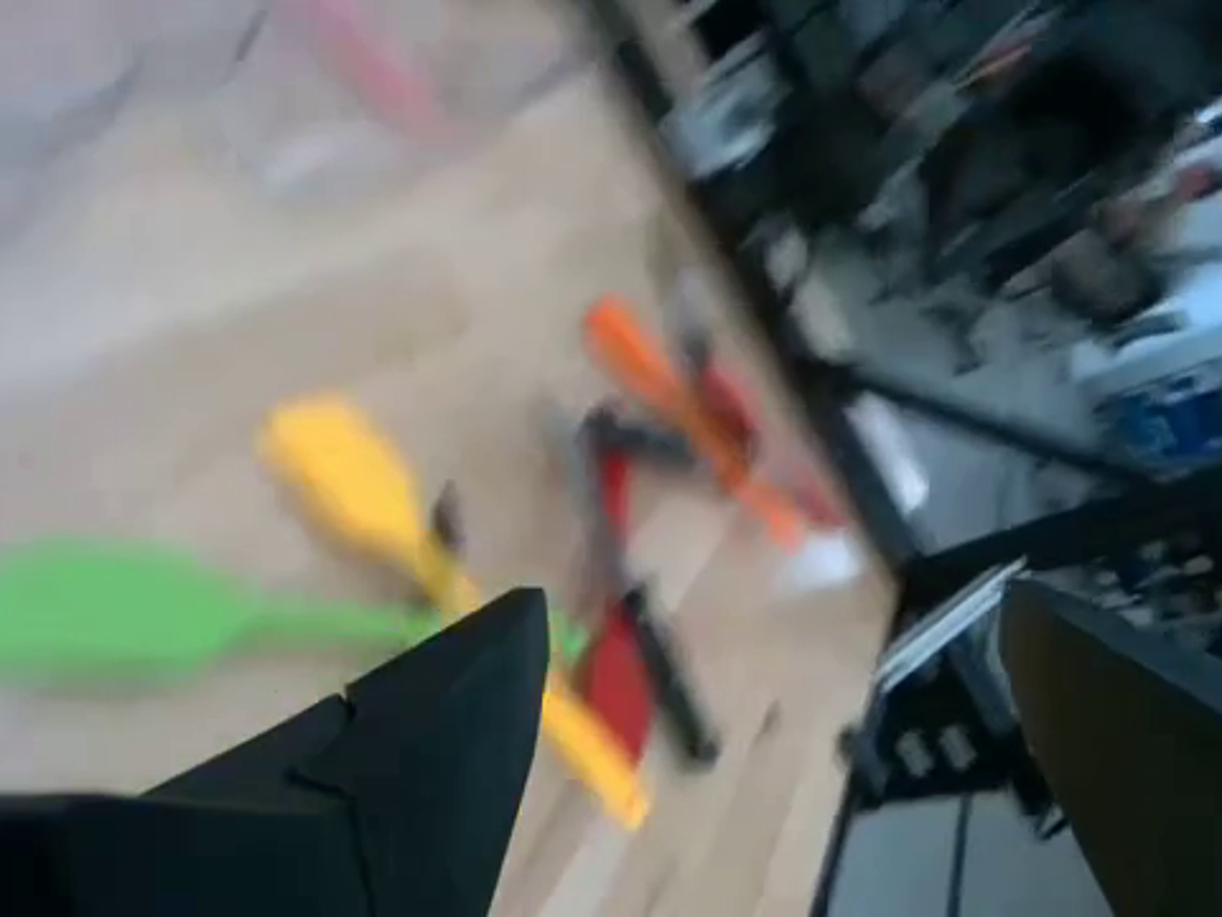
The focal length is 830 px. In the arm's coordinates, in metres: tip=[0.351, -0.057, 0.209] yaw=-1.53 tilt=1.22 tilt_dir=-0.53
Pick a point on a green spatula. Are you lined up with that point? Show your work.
Green spatula: at (87, 610)
Spot straight below the gripper: (54, 791)
Offset right in the image ≈ -0.010 m (measured parallel to the ground, though from here the point appears right of the landing spot)
Offset up in the image ≈ 0.046 m
Image right, in the arm's axes = (cos(yaw), sin(yaw)) = (cos(-1.53), sin(-1.53)) = (0.041, -0.999)
Image up, in the arm's axes = (-sin(yaw), cos(yaw)) = (0.999, 0.041)
Move = offset right × image right + offset up × image up = -0.010 × (0.041, -0.999) + 0.046 × (0.999, 0.041) = (0.046, 0.012) m
Target = tip + move = (0.351, -0.057) + (0.046, 0.012) = (0.397, -0.045) m
Distance to move = √(0.046² + 0.012²) = 0.048 m
Lined up (within 0.02 m)? 0.048 ≥ 0.02, so no
